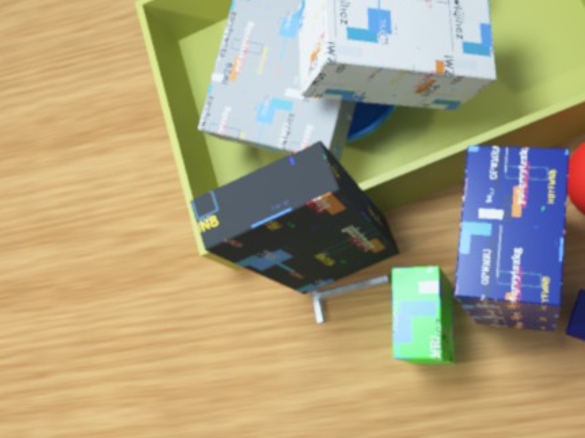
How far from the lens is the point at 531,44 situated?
608 mm

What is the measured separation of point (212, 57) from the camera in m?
0.713

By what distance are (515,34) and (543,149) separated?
0.237 m

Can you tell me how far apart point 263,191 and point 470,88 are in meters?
0.193

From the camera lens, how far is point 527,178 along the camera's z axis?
1.368 feet

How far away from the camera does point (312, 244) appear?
19.76 inches

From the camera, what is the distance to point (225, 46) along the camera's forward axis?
23.29 inches

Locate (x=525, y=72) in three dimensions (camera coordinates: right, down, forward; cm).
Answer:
(20.5, -12.8, 60.3)

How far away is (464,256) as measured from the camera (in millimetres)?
418

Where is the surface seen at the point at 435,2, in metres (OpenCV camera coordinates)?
(0.105, -0.159, 0.506)

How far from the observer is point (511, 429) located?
0.543m

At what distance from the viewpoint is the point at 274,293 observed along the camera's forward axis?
0.634 meters
